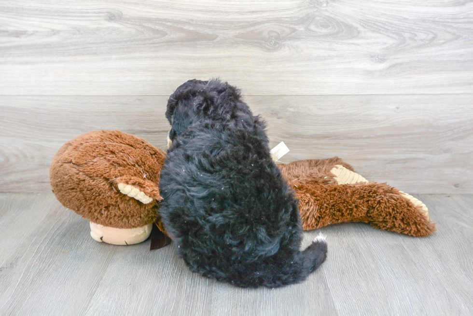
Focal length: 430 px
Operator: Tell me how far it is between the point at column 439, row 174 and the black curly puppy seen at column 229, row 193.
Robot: 45.5 cm
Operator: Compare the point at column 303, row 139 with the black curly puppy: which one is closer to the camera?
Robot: the black curly puppy
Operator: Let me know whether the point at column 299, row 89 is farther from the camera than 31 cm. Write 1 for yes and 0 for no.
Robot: 1
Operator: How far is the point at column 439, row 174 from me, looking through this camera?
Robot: 78.3 cm
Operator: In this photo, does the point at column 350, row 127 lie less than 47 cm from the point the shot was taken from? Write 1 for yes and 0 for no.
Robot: 0
